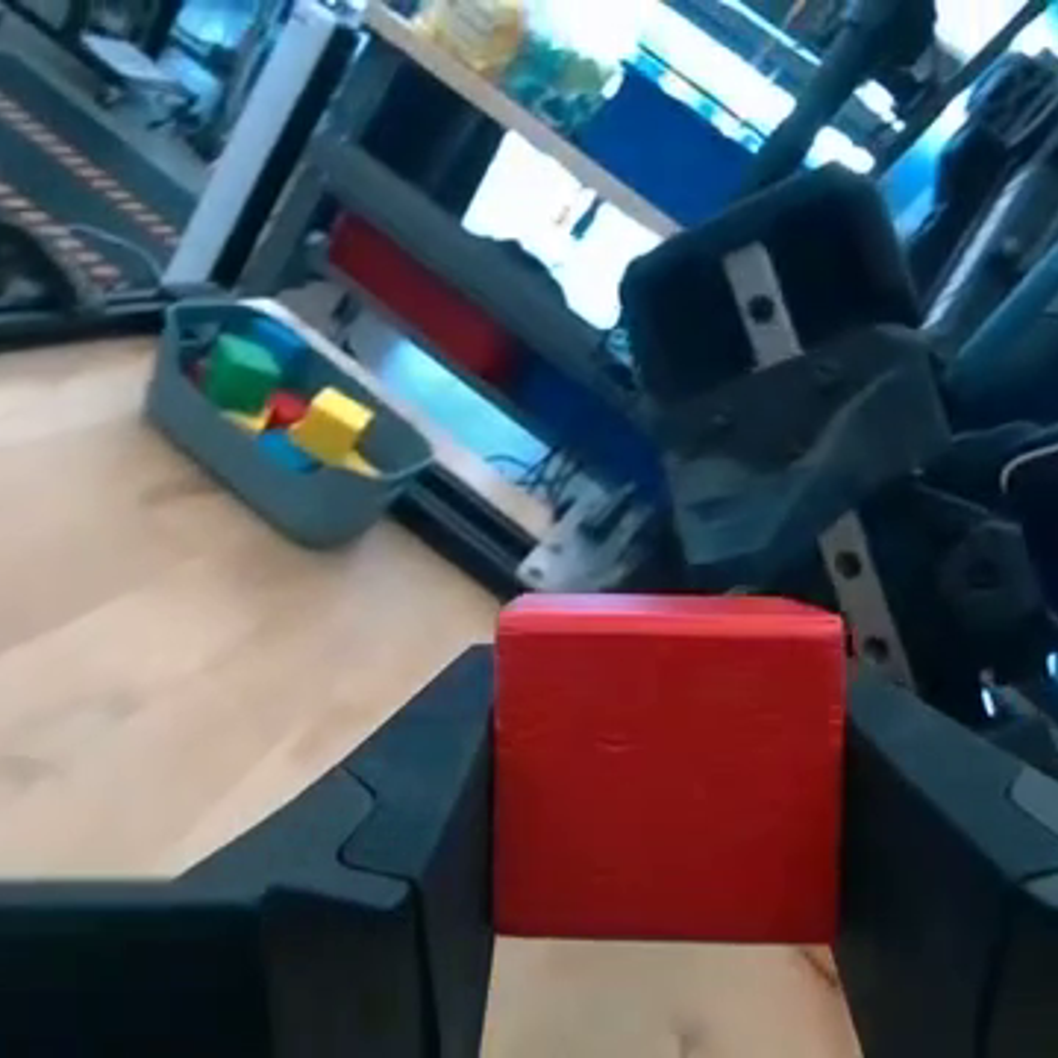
1. 5 centimetres wide hole, the red block near (668,695) pass or not
Yes
2. Estimate depth: the green block near (242,365). Answer in cm. Don't use digits.
Fifty-one centimetres
3. Looking at this photo, what's the depth of the yellow cube near (333,424), in cm? Don't use digits.
Fifty-three centimetres
